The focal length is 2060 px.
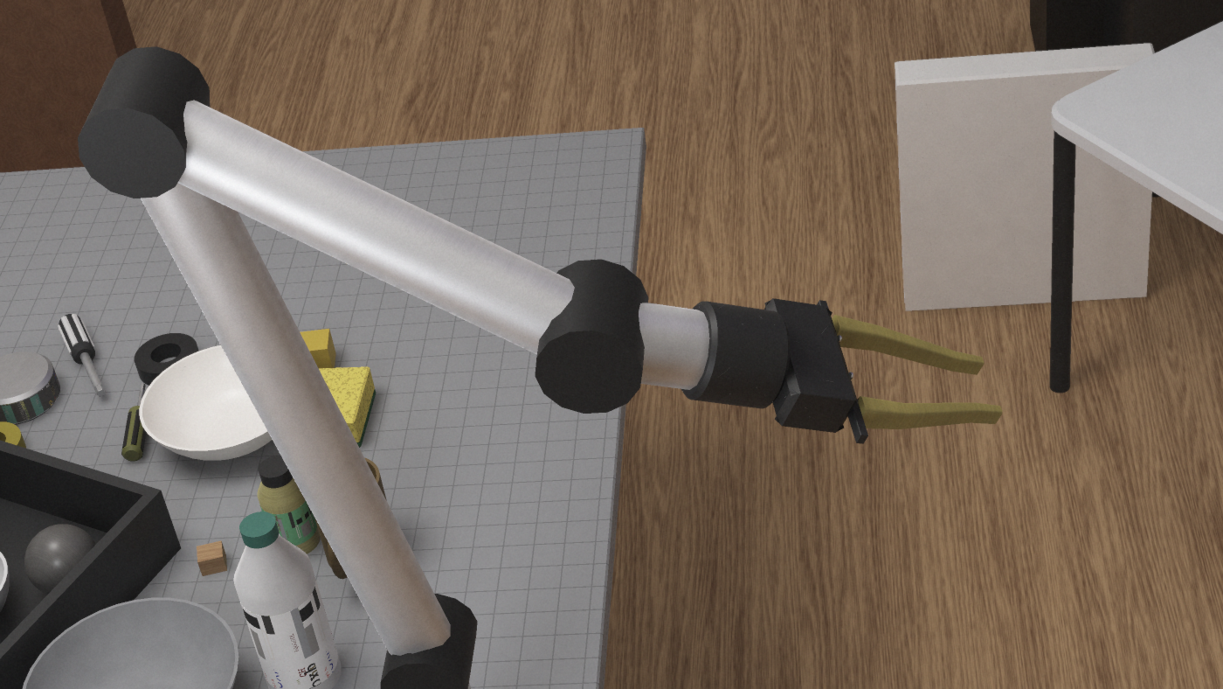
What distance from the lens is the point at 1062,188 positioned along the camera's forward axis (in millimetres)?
2665

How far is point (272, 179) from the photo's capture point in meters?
1.29

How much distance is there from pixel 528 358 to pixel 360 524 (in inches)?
24.59

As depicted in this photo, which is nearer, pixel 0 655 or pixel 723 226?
pixel 0 655

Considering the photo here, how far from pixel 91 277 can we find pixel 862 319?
1.22 m

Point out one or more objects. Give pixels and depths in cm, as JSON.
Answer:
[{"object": "bottle", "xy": [286, 504], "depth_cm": 187.3}]

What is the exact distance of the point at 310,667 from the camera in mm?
1748

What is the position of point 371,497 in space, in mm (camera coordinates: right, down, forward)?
(-175, 112, 1500)

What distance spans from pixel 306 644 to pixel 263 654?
4.0 cm

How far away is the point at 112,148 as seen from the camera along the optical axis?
1.29 metres

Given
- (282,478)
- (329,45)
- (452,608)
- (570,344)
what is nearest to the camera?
(570,344)

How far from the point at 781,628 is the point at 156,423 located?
0.91 meters

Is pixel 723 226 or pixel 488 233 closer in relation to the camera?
pixel 488 233

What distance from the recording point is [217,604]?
1876 mm

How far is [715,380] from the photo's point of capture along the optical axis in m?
1.31

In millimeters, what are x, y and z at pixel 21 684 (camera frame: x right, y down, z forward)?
(-511, 294, 1780)

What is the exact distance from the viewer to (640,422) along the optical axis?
9.637 feet

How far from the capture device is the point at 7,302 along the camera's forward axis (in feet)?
7.53
